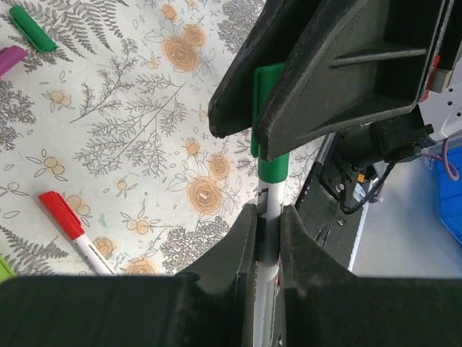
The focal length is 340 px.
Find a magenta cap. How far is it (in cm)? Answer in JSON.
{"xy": [8, 57], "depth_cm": 27.0}
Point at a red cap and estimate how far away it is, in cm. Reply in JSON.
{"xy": [53, 201], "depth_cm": 26.0}
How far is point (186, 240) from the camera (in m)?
0.337
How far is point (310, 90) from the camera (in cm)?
10.4
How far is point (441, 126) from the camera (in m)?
0.453
